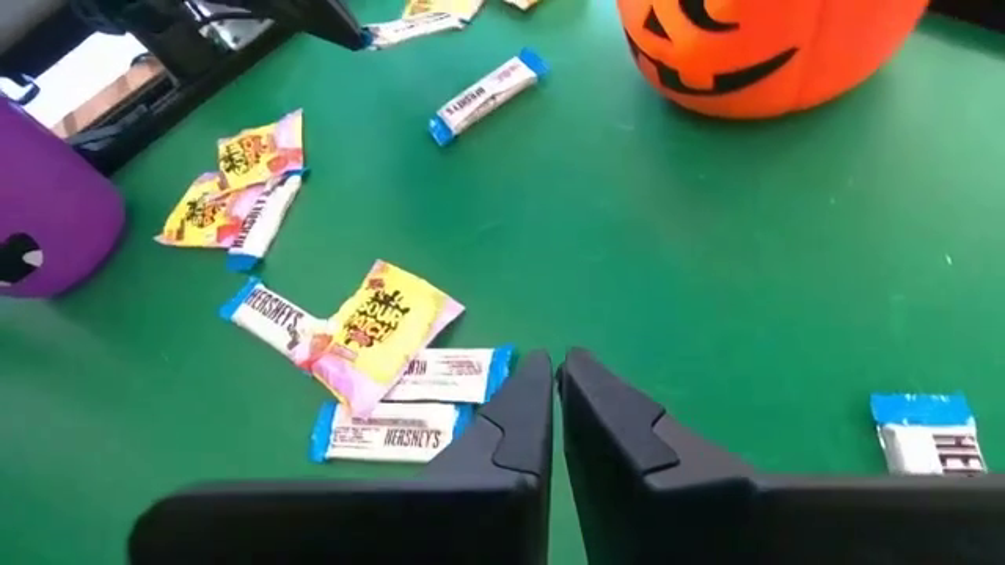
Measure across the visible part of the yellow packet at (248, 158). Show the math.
Physical size ≈ 7.3 cm
Edges: (219, 169), (302, 138)
Size in pixels = √((302 − 219)² + (169 − 138)²) = 89 px
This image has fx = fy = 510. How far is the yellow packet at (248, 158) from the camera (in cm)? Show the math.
Distance from the camera = focal length × physical size / size in pixels = 510 × 7.3 / 89 = 41.8 cm
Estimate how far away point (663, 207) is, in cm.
28.5
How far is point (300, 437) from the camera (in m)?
0.284
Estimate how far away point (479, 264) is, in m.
0.305
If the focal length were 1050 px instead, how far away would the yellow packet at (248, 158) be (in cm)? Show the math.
Distance from the camera = focal length × physical size / size in pixels = 1050 × 7.3 / 89 = 86.1 cm
